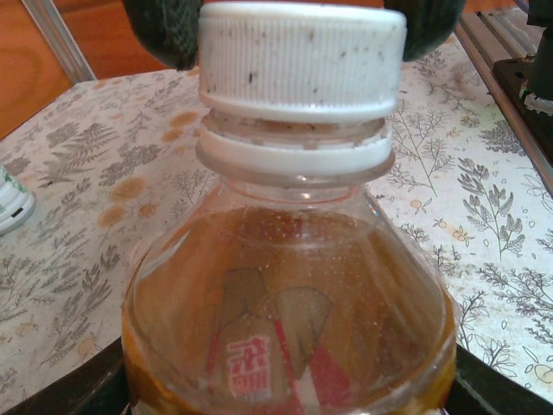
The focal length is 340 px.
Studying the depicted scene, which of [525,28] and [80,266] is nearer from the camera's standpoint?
[80,266]

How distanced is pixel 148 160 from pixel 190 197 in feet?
0.35

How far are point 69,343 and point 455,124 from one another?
1.259 ft

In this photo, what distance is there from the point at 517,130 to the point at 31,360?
0.44 metres

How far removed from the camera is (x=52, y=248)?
1.037ft

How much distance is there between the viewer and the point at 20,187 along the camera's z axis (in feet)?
1.17

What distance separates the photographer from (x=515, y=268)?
0.695ft

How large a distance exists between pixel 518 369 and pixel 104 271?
0.956ft

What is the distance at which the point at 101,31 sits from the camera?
2.167ft

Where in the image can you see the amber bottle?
[289,328]

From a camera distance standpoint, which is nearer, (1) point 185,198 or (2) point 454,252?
(2) point 454,252

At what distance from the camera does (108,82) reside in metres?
0.65

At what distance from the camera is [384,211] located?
0.27 metres

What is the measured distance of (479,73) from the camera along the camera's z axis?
397 millimetres

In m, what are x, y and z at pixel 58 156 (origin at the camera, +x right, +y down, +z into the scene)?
(-0.301, -0.070, 0.459)

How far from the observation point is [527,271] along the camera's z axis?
0.685 ft

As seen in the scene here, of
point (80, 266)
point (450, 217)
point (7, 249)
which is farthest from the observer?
point (7, 249)

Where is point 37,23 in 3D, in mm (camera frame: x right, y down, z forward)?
(-465, -355, 649)
